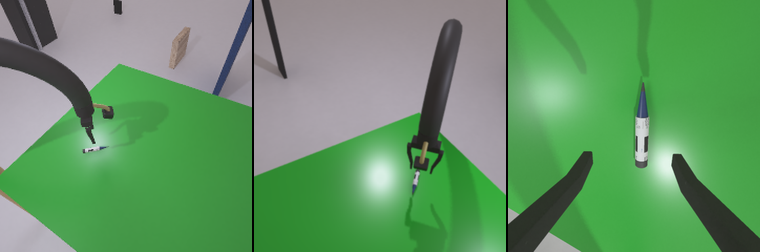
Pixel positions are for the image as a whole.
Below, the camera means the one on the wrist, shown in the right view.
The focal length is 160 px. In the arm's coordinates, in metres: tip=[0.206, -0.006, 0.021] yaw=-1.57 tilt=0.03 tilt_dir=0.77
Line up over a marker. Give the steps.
Marker: at (641, 131)
Where the gripper would land: (634, 123)
Offset right in the image ~ 0.009 m
Offset up in the image ~ -0.005 m
Image right, in the arm's axes = (cos(yaw), sin(yaw)) = (cos(-1.57), sin(-1.57)) = (0.001, -1.000)
Image up, in the arm's axes = (-sin(yaw), cos(yaw)) = (1.000, 0.001)
Move = offset right * image right + offset up * image up = 0.009 * (0.001, -1.000) + (-0.005) * (1.000, 0.001) = (-0.005, -0.009) m
Target = tip + move = (0.206, -0.006) + (-0.005, -0.009) = (0.201, -0.015) m
Distance to move = sqrt((-0.005)**2 + (-0.009)**2) = 0.010 m
Already lined up (within 0.02 m)? 0.010 < 0.02, so yes
